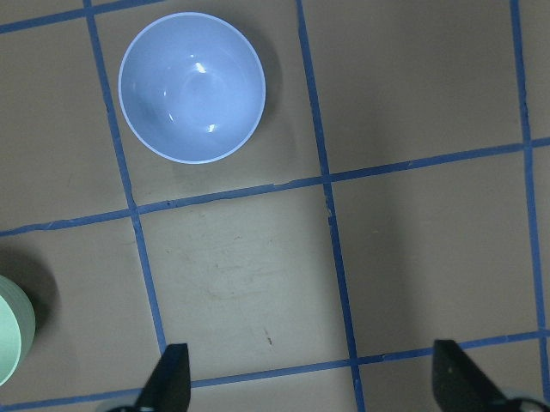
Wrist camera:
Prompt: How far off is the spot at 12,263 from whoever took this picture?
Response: 51.0 centimeters

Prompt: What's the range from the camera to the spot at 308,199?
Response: 49.0 centimeters

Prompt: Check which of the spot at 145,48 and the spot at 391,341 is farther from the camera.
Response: the spot at 391,341

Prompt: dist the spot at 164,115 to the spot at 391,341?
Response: 39.6 centimeters

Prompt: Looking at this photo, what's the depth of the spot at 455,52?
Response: 46.2 centimeters

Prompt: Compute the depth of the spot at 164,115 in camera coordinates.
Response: 46.3 centimeters

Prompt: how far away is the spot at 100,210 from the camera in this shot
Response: 49.8 centimeters

